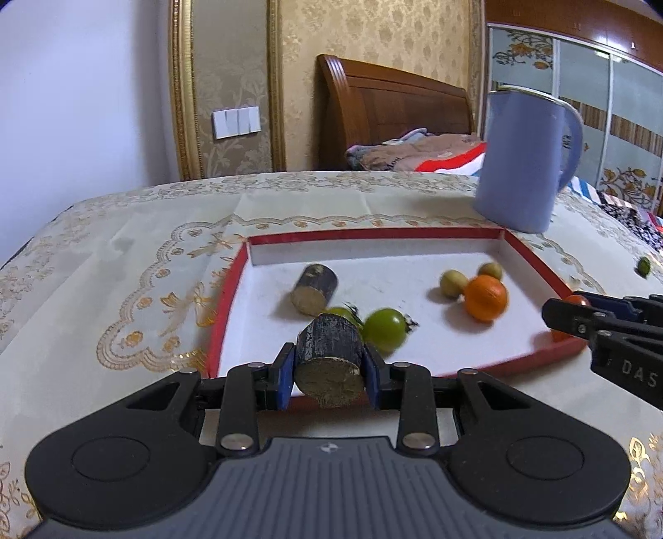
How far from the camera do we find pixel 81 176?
64.2 centimetres

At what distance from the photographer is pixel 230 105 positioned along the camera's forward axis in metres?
0.847

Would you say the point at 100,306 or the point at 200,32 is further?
the point at 200,32

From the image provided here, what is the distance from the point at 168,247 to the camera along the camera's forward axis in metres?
0.375

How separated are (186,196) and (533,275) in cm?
58.0

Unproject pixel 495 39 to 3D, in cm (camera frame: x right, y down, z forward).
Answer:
(194.3, -275.1, 241.8)

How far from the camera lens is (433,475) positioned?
0.049 metres

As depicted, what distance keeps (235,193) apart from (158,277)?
0.270 m

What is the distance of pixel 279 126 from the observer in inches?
40.29

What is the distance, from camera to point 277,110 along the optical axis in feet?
3.229

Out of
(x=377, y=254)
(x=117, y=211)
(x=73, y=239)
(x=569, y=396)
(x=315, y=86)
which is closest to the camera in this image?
(x=569, y=396)

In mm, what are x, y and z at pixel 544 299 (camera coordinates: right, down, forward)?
(235, 26, 278)

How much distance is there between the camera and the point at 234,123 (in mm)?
885

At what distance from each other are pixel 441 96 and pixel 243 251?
2.116 meters

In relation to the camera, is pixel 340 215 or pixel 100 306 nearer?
pixel 100 306

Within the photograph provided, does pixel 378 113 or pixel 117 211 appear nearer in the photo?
pixel 117 211

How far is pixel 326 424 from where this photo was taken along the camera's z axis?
0.183 m

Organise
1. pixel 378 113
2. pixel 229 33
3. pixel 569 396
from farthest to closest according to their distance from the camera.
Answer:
pixel 378 113, pixel 229 33, pixel 569 396

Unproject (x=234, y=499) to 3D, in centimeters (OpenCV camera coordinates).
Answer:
(-1.7, 4.0, 4.3)

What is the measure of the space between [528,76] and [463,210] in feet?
11.474

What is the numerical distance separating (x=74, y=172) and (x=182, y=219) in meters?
0.550

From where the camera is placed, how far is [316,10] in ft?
3.086

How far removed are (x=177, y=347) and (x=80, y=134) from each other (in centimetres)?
81.5
